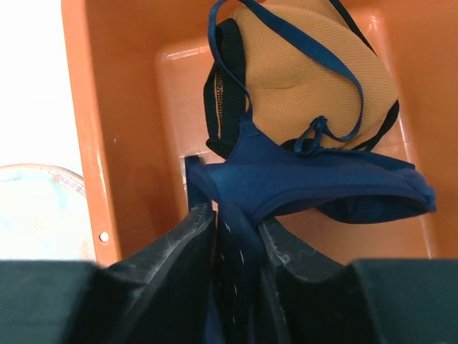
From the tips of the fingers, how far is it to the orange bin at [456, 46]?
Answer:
~8.2 inches
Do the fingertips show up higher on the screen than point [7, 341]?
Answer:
yes
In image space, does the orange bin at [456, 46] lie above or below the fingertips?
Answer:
above
